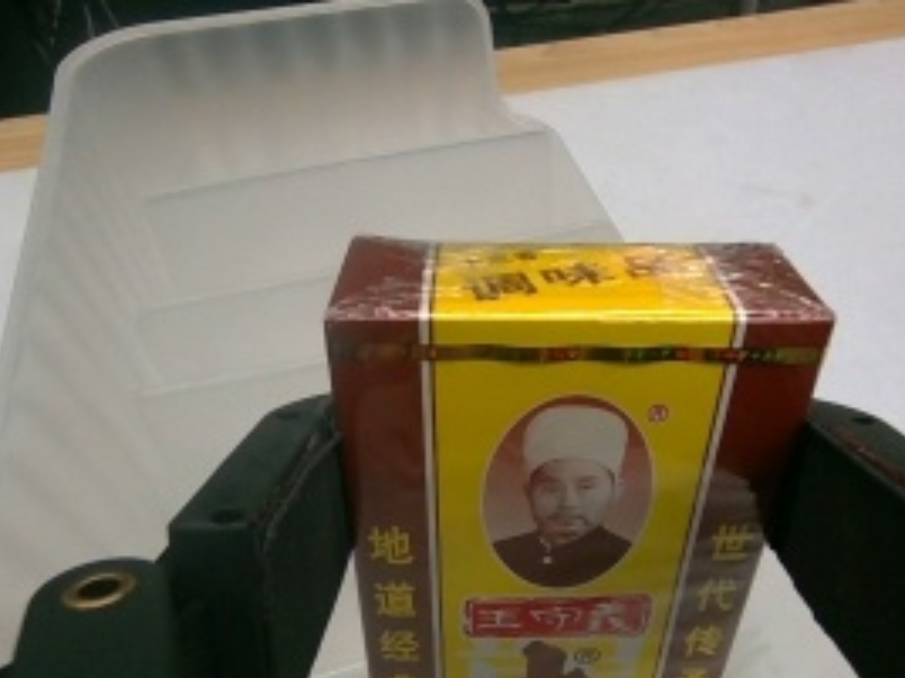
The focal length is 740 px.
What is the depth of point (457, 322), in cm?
7.8
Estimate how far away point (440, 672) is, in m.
0.101
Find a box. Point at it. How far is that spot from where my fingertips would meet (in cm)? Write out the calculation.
Where the fingertips would meet: pixel (555, 453), depth ≈ 11.4 cm
Box: pixel (575, 379), depth ≈ 8.1 cm
Ahead = object depth - fingertip depth = 8.1 - 11.4 = -3.3 cm
Right of the fingertips ≈ 0.0 cm
Down from the fingertips ≈ -1.0 cm
Distance = sqrt(ahead^2 + right^2 + down^2) = sqrt((-3.3)^2 + 0.0^2 + (-1.0)^2) = 3.4 cm
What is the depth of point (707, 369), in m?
0.081
